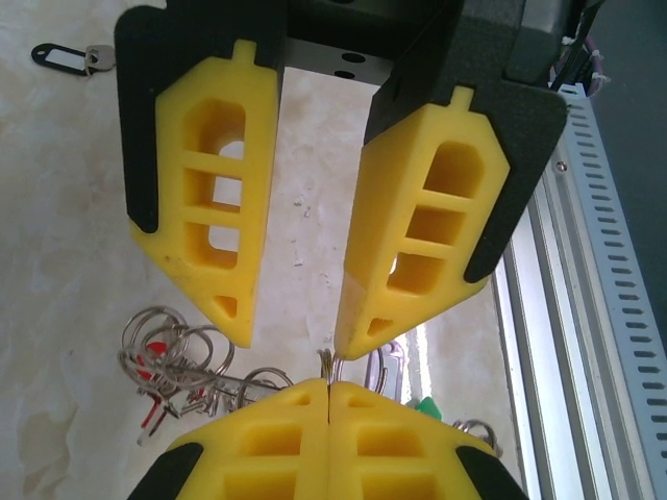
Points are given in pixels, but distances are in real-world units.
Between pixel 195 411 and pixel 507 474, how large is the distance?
215 millimetres

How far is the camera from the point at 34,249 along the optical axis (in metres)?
0.256

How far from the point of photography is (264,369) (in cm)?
25.2

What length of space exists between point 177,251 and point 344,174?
242mm

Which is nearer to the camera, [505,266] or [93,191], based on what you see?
[93,191]

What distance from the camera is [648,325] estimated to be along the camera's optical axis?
1.009 ft

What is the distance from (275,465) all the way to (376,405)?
0.025 metres

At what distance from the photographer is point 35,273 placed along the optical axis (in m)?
0.251

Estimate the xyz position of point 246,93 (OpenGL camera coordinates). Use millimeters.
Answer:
(-14, 28, -71)

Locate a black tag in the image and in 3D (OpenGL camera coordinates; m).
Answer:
[56,56], at (-0.206, 0.151, -0.310)

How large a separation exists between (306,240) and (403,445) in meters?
0.222

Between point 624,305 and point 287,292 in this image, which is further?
point 624,305

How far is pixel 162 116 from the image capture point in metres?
0.072

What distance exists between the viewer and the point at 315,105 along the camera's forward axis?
1.097 feet

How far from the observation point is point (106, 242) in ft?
0.870

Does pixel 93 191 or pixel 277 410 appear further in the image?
pixel 93 191

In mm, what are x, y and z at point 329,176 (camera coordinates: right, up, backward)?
(2, 58, -311)

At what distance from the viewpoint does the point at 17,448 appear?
216 mm
